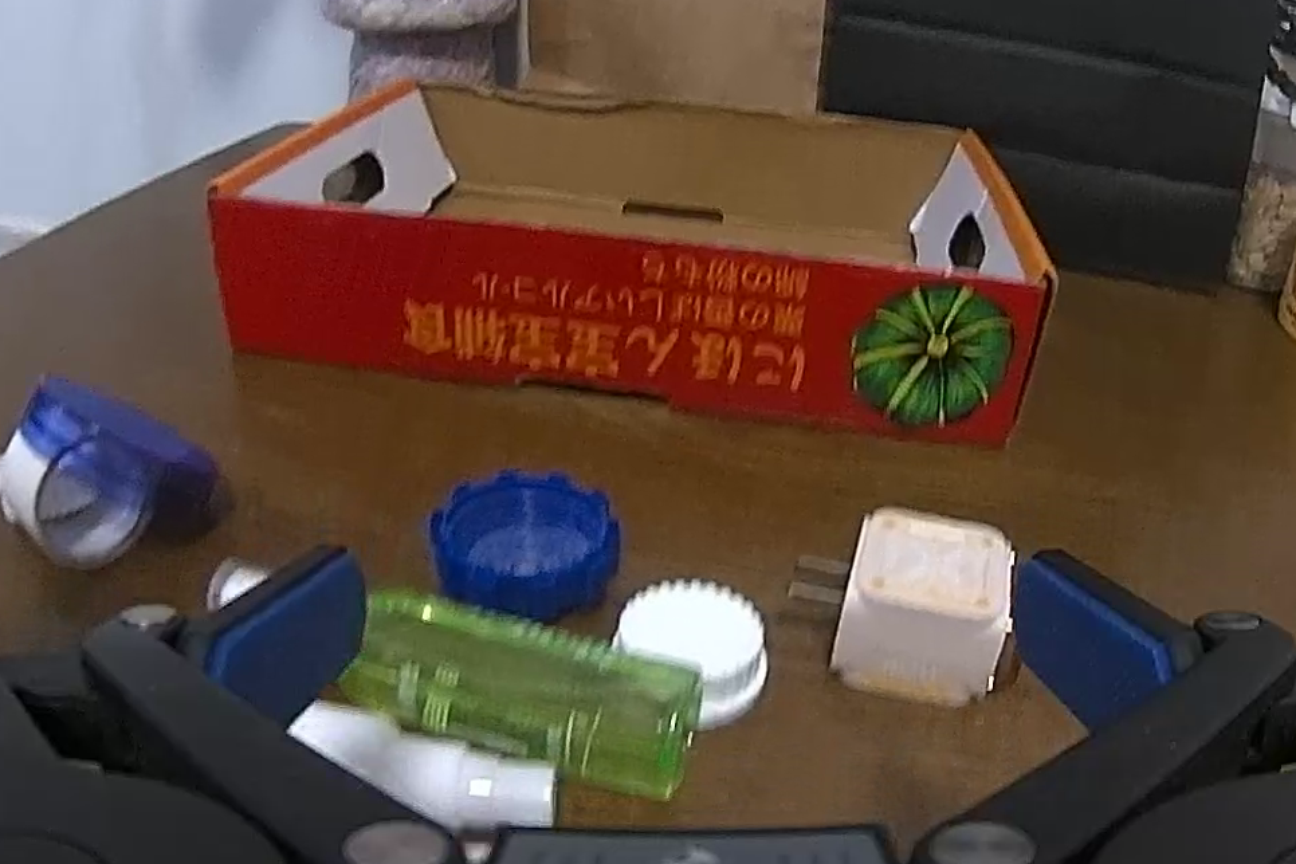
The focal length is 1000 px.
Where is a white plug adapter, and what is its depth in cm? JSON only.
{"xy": [921, 608], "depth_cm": 23.7}
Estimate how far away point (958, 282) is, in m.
0.340
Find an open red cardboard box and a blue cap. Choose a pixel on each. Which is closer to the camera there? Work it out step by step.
Open red cardboard box: at (625, 333), depth: about 36.5 cm
Blue cap: at (525, 541), depth: about 28.0 cm
Depths: 28.0 < 36.5
Answer: blue cap
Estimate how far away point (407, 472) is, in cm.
32.9
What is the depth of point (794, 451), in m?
0.360
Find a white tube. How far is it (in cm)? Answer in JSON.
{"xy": [424, 769], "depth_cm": 18.5}
